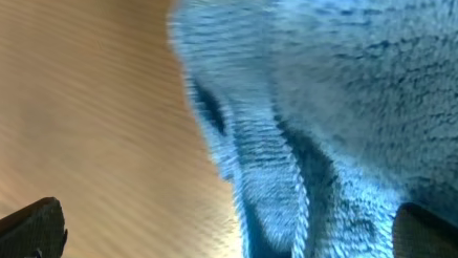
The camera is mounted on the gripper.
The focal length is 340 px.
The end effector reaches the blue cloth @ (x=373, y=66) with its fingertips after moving 1.9 in right, 1.4 in up and 1.3 in forward.
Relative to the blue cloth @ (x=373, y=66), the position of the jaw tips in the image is lower.
